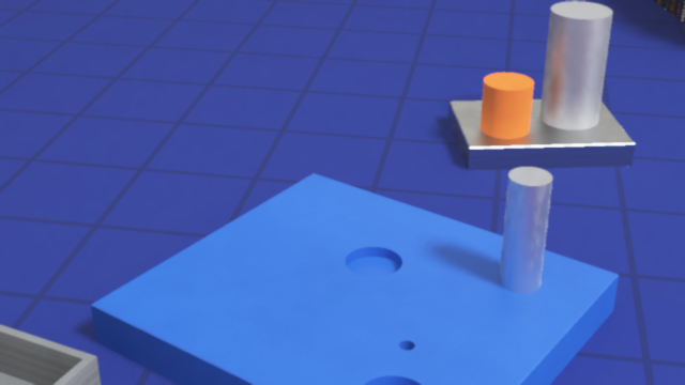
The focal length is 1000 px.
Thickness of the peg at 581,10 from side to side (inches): 1.1 in
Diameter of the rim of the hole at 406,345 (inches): 0.2 in
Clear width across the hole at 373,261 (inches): 0.8 in
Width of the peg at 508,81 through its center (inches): 0.9 in
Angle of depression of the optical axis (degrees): 28 degrees
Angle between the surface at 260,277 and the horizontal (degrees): 0 degrees
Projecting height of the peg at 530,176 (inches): 1.7 in
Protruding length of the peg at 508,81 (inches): 1.0 in
